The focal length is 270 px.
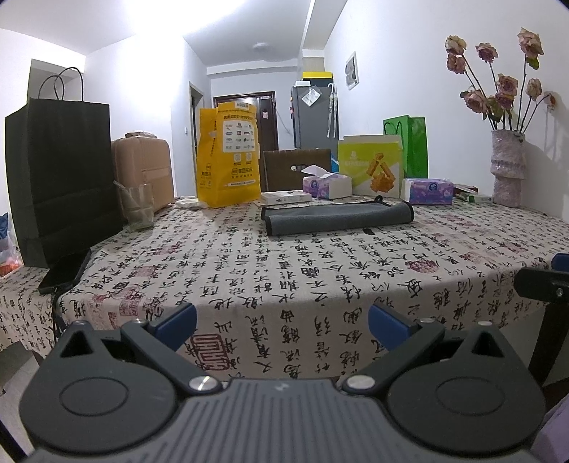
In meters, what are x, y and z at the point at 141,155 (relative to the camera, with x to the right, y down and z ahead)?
(-0.396, -0.212, 0.653)

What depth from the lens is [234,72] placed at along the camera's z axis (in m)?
4.446

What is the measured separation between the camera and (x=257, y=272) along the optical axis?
33.2 cm

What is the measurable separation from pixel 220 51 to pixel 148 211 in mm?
4291

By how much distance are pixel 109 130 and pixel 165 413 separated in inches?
27.19

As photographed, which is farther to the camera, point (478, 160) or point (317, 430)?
point (478, 160)

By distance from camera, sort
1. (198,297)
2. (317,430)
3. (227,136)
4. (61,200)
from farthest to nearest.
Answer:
(227,136), (61,200), (198,297), (317,430)

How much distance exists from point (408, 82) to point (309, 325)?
5.514ft

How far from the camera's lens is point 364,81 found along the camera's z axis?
2.109 metres

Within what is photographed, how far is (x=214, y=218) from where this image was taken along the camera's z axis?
0.649m

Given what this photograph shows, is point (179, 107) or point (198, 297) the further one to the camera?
point (179, 107)

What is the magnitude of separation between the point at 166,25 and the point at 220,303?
3.753m

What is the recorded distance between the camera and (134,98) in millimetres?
2627

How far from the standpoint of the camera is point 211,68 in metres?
4.310

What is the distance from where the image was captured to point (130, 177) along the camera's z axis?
2.022 ft

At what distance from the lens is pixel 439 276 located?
0.924ft

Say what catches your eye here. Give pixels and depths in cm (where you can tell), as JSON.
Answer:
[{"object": "towel", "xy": [339, 216], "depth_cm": 48.8}, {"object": "pale vase", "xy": [508, 168], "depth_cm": 59.8}, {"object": "dark phone", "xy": [65, 271], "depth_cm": 33.0}, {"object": "black paper bag", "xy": [61, 171], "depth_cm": 38.8}, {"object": "glass cup", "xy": [137, 207]}, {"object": "green snack box", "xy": [370, 169], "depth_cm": 82.1}]

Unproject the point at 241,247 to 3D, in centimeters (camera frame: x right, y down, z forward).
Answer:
(-6.9, 2.5, 43.2)
